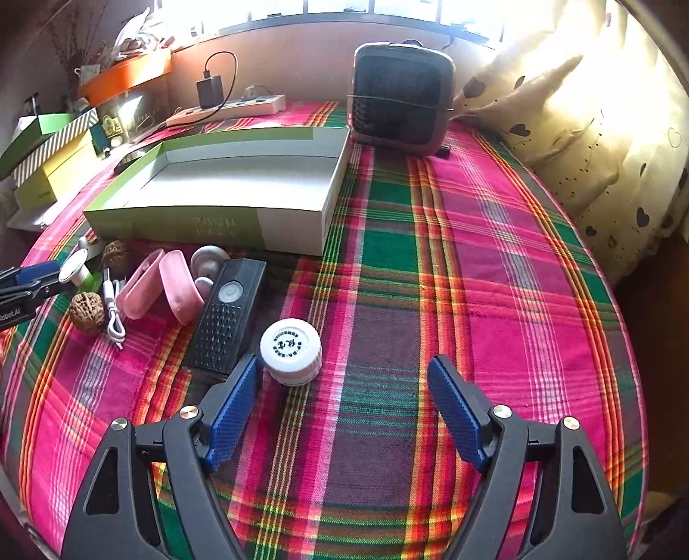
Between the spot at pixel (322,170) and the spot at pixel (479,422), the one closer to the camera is the spot at pixel (479,422).
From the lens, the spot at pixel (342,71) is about 0.424 metres away.
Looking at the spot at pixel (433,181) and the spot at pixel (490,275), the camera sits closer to the spot at pixel (490,275).
